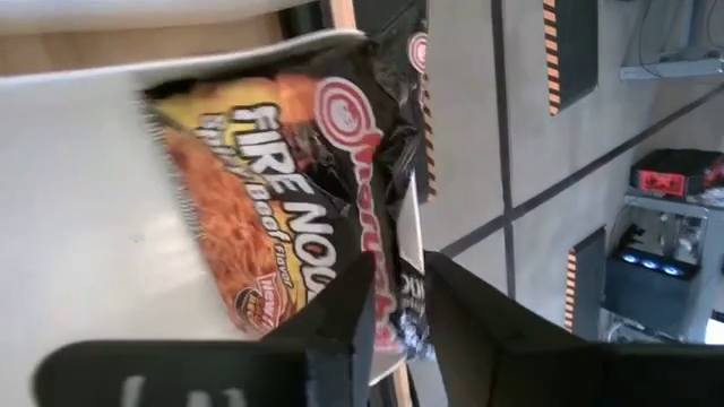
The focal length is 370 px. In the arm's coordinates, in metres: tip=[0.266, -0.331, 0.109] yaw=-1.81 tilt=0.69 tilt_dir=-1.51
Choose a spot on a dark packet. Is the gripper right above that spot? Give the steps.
Dark packet: at (287, 209)
Spot straight below the gripper: (387, 262)
Error right in the picture ≈ -0.015 m
Error up in the picture ≈ 0.013 m
Picture right, in the arm's axes = (cos(yaw), sin(yaw)) = (cos(-1.81), sin(-1.81)) = (-0.237, -0.972)
Picture up, in the arm's axes = (-sin(yaw), cos(yaw)) = (0.972, -0.237)
Move = error right × picture right + error up × picture up = -0.015 × (-0.237, -0.972) + 0.013 × (0.972, -0.237) = (0.016, 0.011) m
Goal = tip + move = (0.266, -0.331) + (0.016, 0.011) = (0.282, -0.320) m
Distance to move = √(0.016² + 0.011²) = 0.019 m
Lined up (within 0.02 m)? 0.019 < 0.02, so yes
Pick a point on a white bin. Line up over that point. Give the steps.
White bin: at (92, 226)
Spot straight below the gripper: (387, 262)
Error right in the picture ≈ -0.073 m
Error up in the picture ≈ 0.002 m
Picture right, in the arm's axes = (cos(yaw), sin(yaw)) = (cos(-1.81), sin(-1.81)) = (-0.237, -0.972)
Picture up, in the arm's axes = (-sin(yaw), cos(yaw)) = (0.972, -0.237)
Move = error right × picture right + error up × picture up = -0.073 × (-0.237, -0.972) + 0.002 × (0.972, -0.237) = (0.019, 0.070) m
Goal = tip + move = (0.266, -0.331) + (0.019, 0.070) = (0.285, -0.261) m
Distance to move = √(0.019² + 0.070²) = 0.073 m
Already lined up (within 0.02 m)? 0.073 ≥ 0.02, so no
